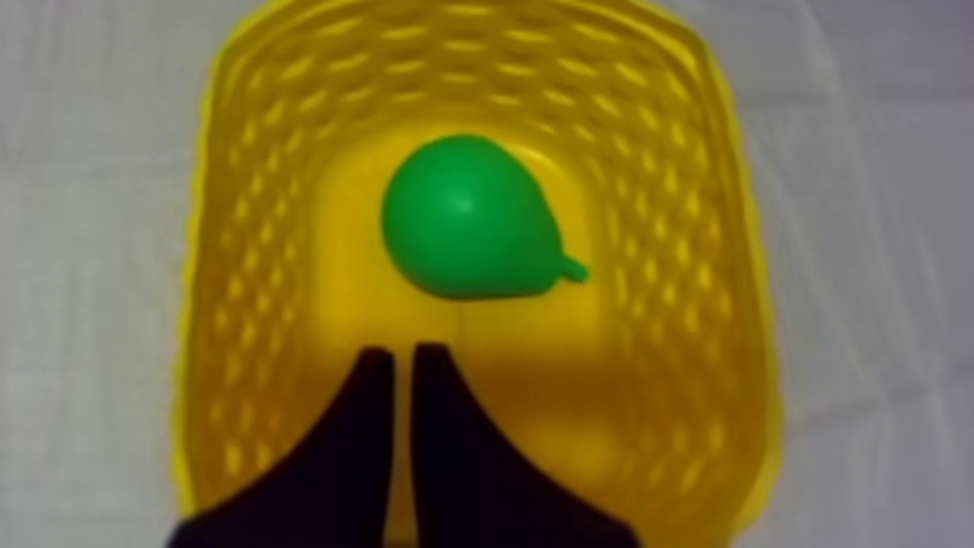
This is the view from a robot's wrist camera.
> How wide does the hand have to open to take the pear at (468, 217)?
6.1 centimetres
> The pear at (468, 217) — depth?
24.9 centimetres
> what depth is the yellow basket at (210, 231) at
20.6 centimetres
